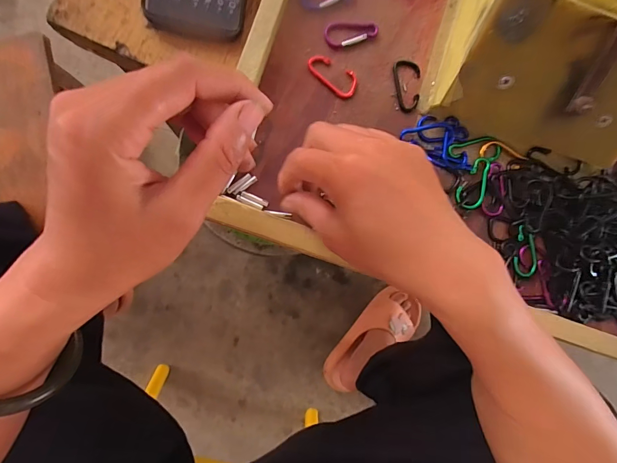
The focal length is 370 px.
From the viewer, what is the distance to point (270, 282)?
78.4cm

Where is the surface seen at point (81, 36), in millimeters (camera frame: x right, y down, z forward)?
(-181, -156, 296)

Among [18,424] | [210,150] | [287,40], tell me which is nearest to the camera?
[210,150]

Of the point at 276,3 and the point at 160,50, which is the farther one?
the point at 160,50

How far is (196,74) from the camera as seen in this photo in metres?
0.15

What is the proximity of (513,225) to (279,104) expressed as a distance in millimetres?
217

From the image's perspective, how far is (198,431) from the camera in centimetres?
75.7

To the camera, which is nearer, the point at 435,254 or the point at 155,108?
the point at 155,108

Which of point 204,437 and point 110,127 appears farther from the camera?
point 204,437

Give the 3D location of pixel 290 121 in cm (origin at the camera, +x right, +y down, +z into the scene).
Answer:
(-1.4, -8.8, 29.7)

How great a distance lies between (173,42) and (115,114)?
0.672ft

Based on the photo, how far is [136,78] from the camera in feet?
0.46

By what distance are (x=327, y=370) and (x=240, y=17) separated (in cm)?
65.0

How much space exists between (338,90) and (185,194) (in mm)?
191

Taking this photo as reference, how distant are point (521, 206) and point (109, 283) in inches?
11.98

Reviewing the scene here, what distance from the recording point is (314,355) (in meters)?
0.81

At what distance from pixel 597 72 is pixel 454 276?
18.7 centimetres

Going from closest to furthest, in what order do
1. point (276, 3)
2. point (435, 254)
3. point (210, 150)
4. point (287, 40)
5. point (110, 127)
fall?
1. point (110, 127)
2. point (210, 150)
3. point (435, 254)
4. point (276, 3)
5. point (287, 40)

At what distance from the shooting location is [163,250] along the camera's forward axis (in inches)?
6.63

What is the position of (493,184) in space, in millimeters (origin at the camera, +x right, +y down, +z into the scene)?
(156, -39, 312)

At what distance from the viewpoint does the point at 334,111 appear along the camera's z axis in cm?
30.1

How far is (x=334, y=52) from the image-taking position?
30.5cm

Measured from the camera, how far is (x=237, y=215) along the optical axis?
0.863 feet
